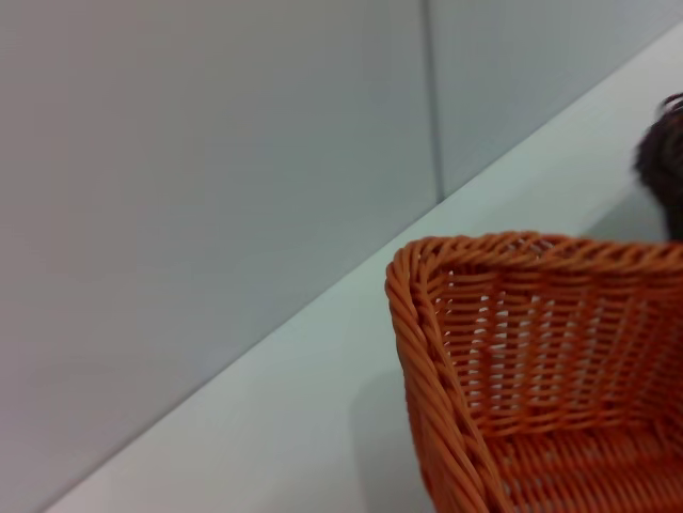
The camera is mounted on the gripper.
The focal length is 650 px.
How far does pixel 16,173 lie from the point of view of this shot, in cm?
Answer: ~30.2 centimeters
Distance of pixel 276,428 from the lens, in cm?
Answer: ~42.7 centimeters
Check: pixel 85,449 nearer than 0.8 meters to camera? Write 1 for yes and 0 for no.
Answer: 1
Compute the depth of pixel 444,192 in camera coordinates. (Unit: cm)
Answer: ~54.2 centimeters
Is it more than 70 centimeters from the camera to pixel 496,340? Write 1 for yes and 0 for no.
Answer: 0
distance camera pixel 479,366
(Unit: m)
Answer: ~0.357 meters
